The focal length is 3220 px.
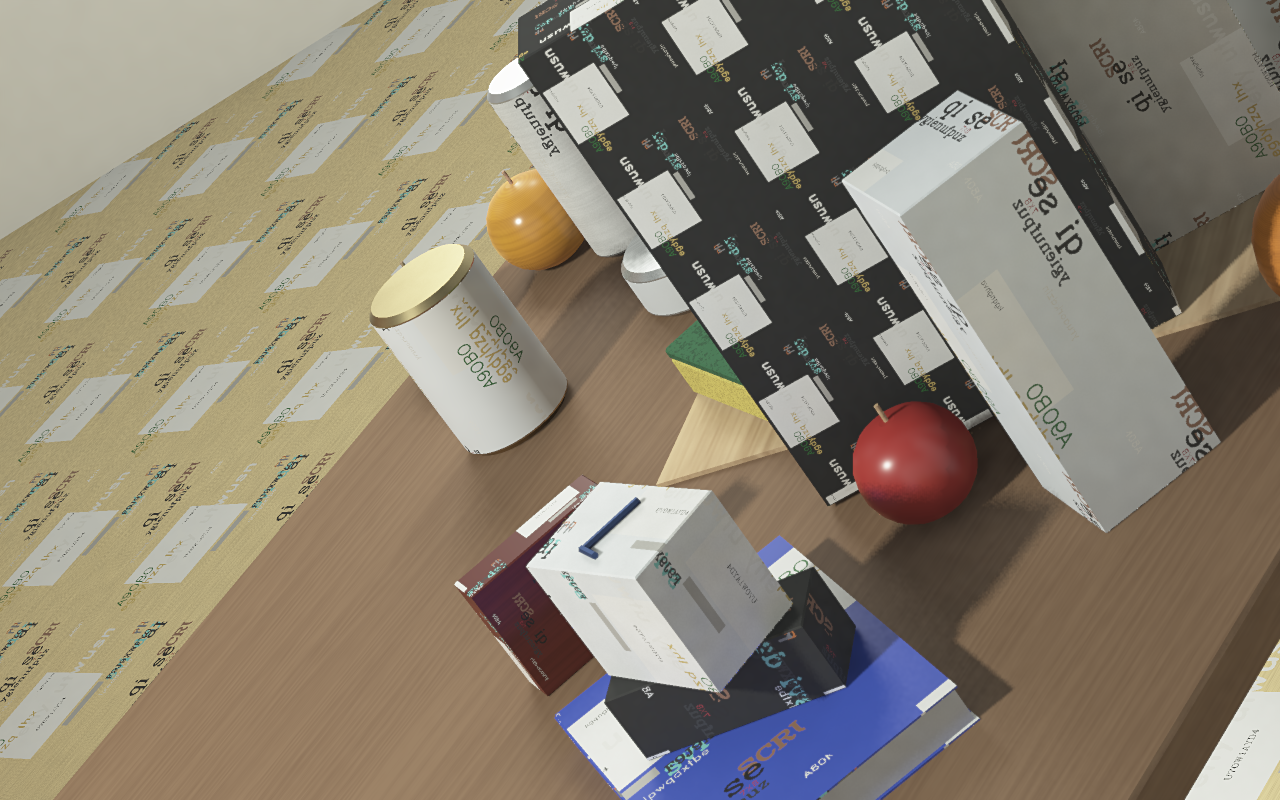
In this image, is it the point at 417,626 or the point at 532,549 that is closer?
the point at 532,549

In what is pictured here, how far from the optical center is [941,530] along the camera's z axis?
1.57 meters

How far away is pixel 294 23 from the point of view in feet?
17.03

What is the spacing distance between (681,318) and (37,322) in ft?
10.23

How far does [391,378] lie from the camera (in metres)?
3.96

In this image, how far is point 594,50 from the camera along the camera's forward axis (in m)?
1.52

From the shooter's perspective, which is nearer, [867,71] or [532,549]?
[867,71]

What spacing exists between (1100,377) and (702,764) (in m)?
0.25

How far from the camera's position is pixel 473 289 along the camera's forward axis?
187.1 cm

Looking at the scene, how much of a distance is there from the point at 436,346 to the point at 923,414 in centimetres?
40.7

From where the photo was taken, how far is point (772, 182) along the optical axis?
1.55 m

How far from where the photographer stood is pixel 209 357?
14.327 ft

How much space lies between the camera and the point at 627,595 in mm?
1428

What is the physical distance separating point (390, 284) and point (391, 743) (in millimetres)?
320

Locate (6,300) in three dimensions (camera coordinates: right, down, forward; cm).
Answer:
(-99.6, -15.6, 506.0)

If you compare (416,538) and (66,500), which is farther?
(66,500)

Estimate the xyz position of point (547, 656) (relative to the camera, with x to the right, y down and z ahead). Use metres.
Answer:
(-0.047, 0.131, 1.650)

